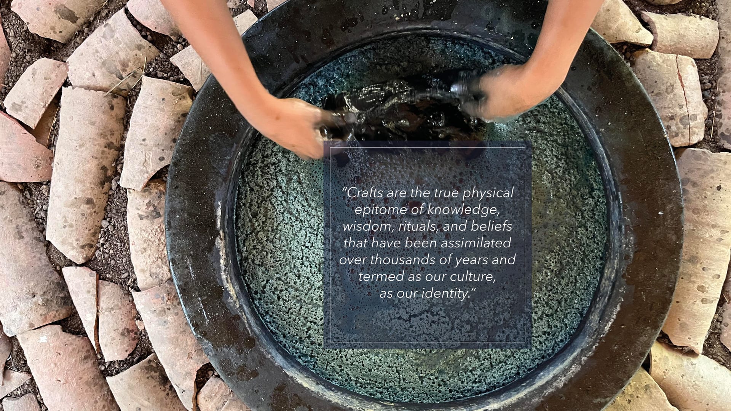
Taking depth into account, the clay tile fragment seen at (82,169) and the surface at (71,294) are 17cm apart.
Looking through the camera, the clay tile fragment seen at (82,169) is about 74cm away.
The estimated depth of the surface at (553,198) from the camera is 71cm.
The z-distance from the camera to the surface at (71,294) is 76cm.
